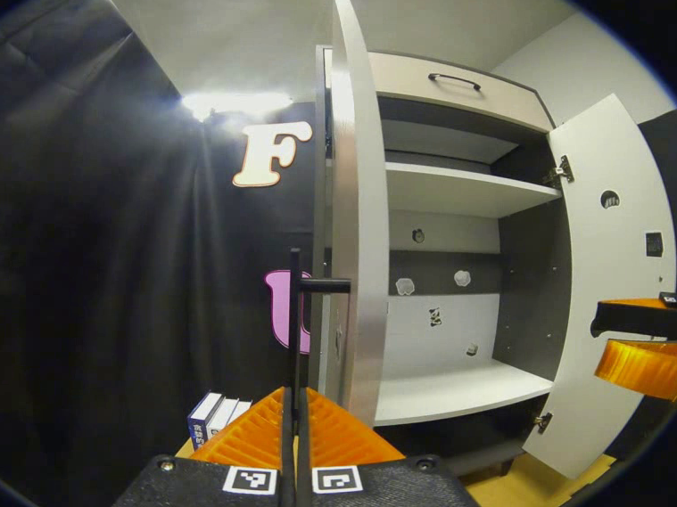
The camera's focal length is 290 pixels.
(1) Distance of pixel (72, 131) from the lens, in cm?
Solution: Roughly 33.8 cm.
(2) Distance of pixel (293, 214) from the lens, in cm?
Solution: Roughly 95.6 cm.
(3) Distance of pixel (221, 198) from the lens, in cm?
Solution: Roughly 94.8 cm.
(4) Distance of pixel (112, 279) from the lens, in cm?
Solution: Roughly 52.8 cm.
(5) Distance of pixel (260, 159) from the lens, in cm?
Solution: Roughly 96.7 cm.
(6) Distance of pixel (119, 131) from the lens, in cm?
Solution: Roughly 48.9 cm.
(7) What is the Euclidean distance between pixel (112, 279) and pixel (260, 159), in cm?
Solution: Roughly 69.1 cm.
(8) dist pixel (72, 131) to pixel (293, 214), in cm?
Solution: Roughly 74.1 cm.
